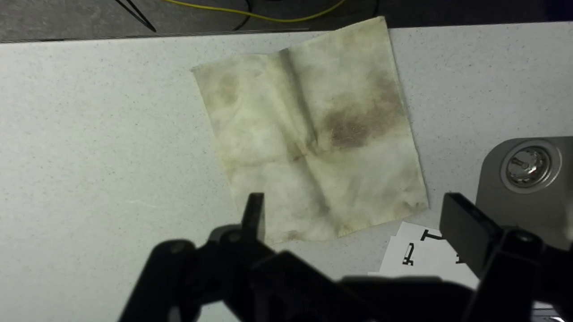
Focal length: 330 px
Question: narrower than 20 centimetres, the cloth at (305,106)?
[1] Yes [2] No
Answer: 2

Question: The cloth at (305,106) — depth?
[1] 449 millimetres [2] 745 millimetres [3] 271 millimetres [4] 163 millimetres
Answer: 1

